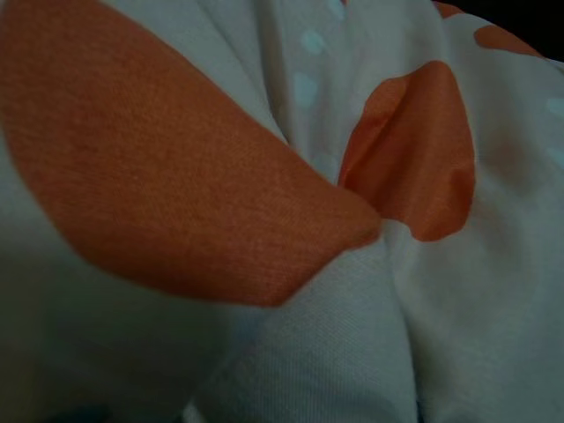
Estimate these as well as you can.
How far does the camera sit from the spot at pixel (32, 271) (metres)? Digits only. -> 0.065
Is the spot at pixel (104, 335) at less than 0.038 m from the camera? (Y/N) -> N
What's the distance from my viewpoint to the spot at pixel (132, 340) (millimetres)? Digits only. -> 68
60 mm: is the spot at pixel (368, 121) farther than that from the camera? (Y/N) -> Y
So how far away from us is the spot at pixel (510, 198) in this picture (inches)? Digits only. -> 3.3
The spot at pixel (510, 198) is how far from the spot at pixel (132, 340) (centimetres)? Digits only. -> 8.7
